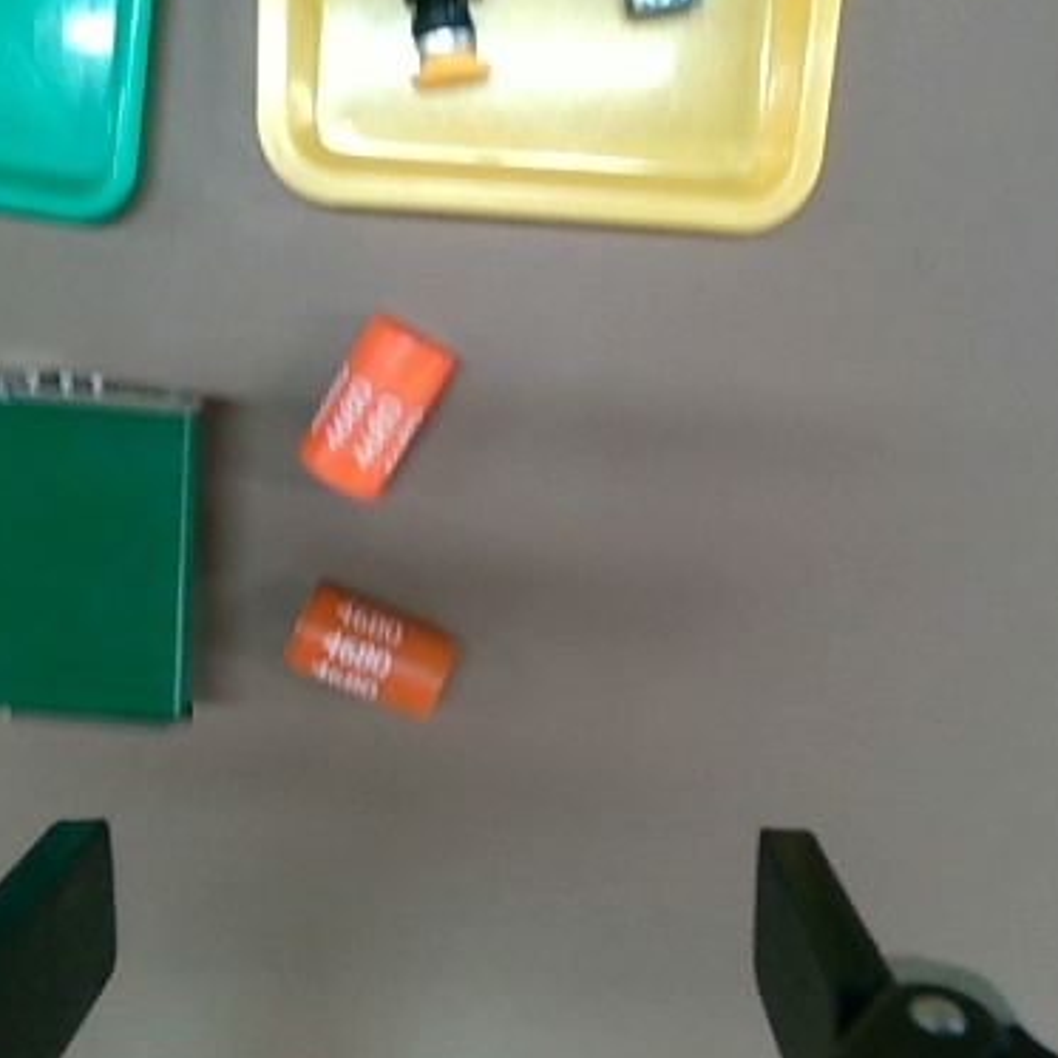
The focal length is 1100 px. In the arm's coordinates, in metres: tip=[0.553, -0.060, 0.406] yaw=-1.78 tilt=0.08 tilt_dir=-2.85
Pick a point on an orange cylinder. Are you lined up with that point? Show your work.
Orange cylinder: at (381, 656)
Where the gripper would land: (456, 423)
Error right in the image ≈ -0.041 m
Error up in the image ≈ -0.113 m
Image right, in the arm's axes = (cos(yaw), sin(yaw)) = (cos(-1.78), sin(-1.78)) = (-0.208, -0.978)
Image up, in the arm's axes = (-sin(yaw), cos(yaw)) = (0.978, -0.208)
Move = error right × image right + error up × image up = -0.041 × (-0.208, -0.978) + (-0.113) × (0.978, -0.208) = (-0.102, 0.064) m
Target = tip + move = (0.553, -0.060) + (-0.102, 0.064) = (0.451, 0.004) m
Distance to move = √((-0.102)² + 0.064²) = 0.120 m
Lined up (within 0.02 m)? 0.120 ≥ 0.02, so no
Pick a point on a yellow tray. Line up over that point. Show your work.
Yellow tray: at (665, 123)
Where the gripper would land: (456, 423)
Error right in the image ≈ 0.105 m
Error up in the image ≈ 0.148 m
Image right, in the arm's axes = (cos(yaw), sin(yaw)) = (cos(-1.78), sin(-1.78)) = (-0.208, -0.978)
Image up, in the arm's axes = (-sin(yaw), cos(yaw)) = (0.978, -0.208)
Move = error right × image right + error up × image up = 0.105 × (-0.208, -0.978) + 0.148 × (0.978, -0.208) = (0.123, -0.133) m
Target = tip + move = (0.553, -0.060) + (0.123, -0.133) = (0.676, -0.193) m
Distance to move = √(0.123² + (-0.133)²) = 0.181 m
Lined up already (within 0.02 m)? 0.181 ≥ 0.02, so no
